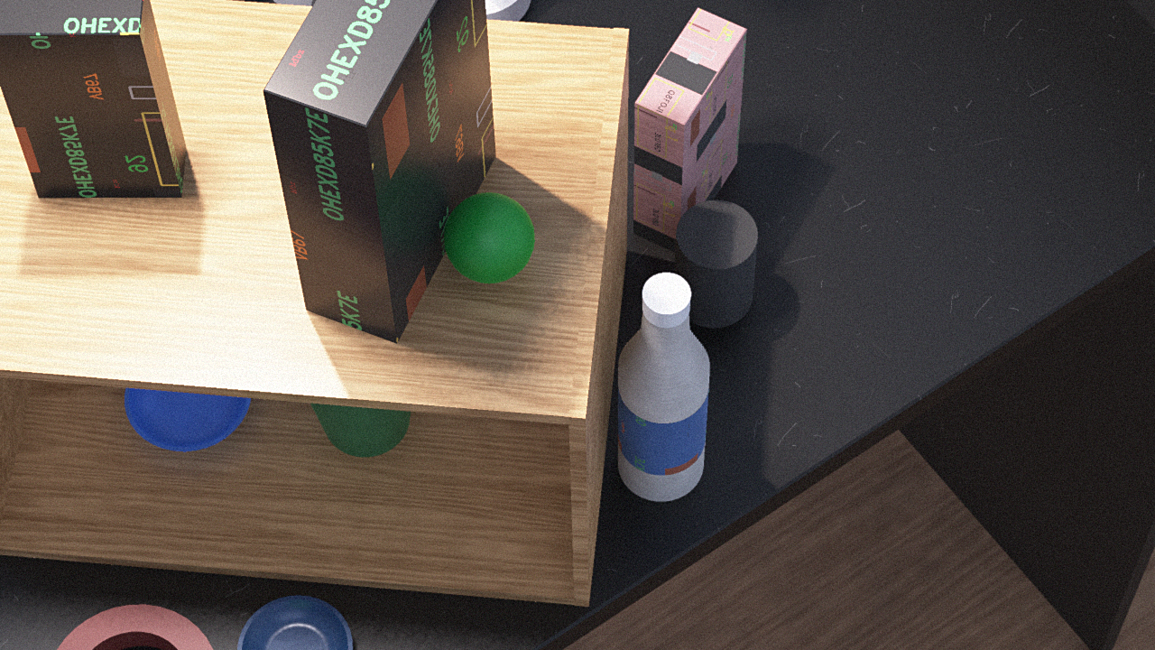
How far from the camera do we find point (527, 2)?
6.698ft

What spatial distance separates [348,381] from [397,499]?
265 millimetres

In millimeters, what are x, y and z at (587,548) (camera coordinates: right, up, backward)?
(7, -145, -1722)

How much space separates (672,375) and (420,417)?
23.7cm

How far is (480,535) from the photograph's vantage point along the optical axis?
1.817 m

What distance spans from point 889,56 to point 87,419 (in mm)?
662

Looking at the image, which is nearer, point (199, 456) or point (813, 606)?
point (199, 456)

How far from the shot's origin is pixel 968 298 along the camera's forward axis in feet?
6.297

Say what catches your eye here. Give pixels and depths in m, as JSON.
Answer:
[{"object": "box", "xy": [688, 125], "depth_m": 1.806}]

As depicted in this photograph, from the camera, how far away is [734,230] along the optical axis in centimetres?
185.4

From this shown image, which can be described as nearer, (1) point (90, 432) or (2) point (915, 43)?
(1) point (90, 432)

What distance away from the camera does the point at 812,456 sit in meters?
1.856

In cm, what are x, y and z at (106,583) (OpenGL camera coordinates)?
(-32.1, -17.7, -181.3)

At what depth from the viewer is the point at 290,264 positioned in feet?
5.326

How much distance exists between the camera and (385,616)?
179.9 centimetres

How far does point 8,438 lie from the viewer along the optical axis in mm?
1829

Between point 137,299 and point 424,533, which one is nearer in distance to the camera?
point 137,299

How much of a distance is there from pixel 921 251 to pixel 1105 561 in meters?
0.796
